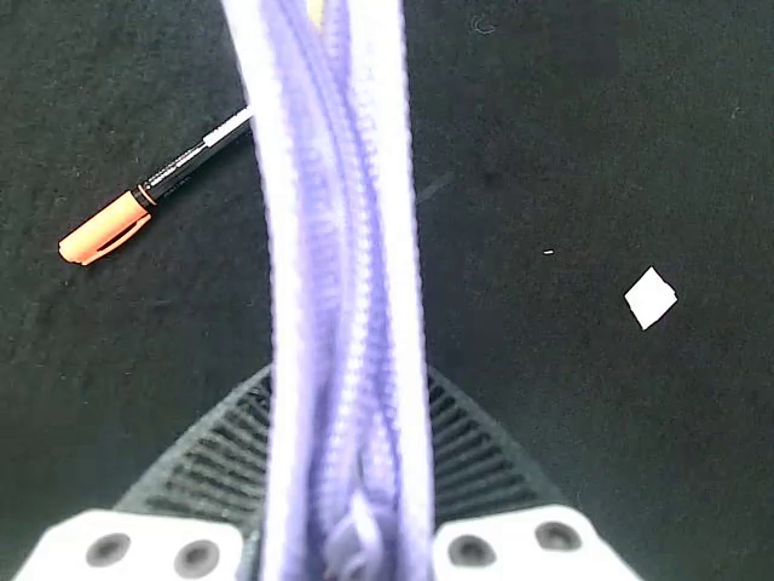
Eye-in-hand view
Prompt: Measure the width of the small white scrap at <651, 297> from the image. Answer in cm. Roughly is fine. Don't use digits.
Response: Two centimetres.

